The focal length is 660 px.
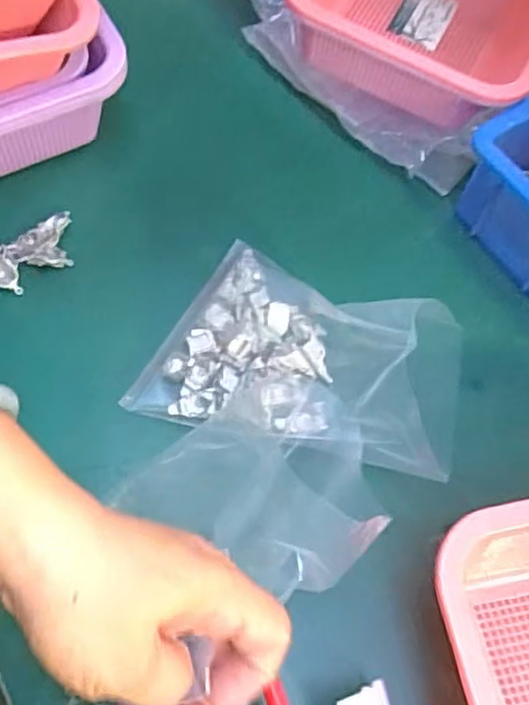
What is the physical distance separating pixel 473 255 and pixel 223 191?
19.8 centimetres

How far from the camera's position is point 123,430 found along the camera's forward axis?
0.427 metres

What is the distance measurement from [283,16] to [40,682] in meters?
0.511

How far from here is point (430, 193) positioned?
51.5cm

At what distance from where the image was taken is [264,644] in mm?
268

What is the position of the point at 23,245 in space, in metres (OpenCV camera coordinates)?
(-0.176, -0.078, 0.464)

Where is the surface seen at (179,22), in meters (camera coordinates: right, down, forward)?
(-0.082, -0.322, 0.606)

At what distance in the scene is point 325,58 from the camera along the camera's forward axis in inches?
19.91

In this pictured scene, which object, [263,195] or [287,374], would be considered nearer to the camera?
[287,374]

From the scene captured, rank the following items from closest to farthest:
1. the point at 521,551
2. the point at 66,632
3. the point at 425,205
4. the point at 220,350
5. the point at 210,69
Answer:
the point at 66,632 < the point at 521,551 < the point at 220,350 < the point at 425,205 < the point at 210,69

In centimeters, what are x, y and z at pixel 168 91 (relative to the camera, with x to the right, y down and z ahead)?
(-8.9, -24.3, 58.5)

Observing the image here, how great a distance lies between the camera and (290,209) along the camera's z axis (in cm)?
51.5

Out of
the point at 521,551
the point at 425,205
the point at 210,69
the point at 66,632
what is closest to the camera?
the point at 66,632

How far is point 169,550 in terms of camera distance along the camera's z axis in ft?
0.818

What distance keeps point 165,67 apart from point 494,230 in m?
0.334

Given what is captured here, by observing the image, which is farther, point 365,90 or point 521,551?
point 365,90

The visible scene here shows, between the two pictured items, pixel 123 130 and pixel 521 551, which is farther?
pixel 123 130

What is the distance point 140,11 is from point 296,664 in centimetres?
58.0

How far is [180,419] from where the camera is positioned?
1.411 ft

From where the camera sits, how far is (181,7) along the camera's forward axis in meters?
0.612

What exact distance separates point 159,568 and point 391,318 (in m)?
0.180

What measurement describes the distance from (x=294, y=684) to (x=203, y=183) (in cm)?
35.7

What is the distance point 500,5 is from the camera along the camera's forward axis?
0.606 m
